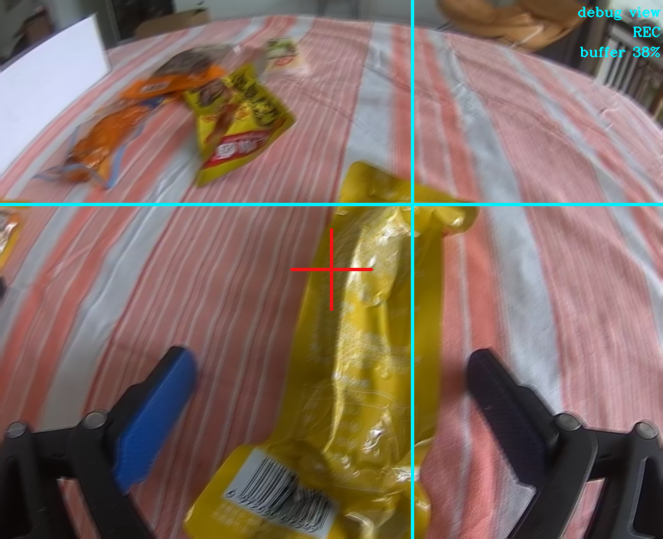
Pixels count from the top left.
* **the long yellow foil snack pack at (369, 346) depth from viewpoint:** 0.100 m
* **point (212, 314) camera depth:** 0.126 m
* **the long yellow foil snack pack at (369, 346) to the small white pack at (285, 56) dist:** 0.276 m
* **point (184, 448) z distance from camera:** 0.095 m
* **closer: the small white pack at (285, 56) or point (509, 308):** point (509, 308)
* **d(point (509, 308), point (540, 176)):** 0.114 m
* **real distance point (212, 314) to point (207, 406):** 0.038 m
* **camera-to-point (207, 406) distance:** 0.104 m
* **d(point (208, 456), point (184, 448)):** 0.010 m
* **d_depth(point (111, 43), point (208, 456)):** 2.082 m
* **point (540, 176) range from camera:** 0.181 m
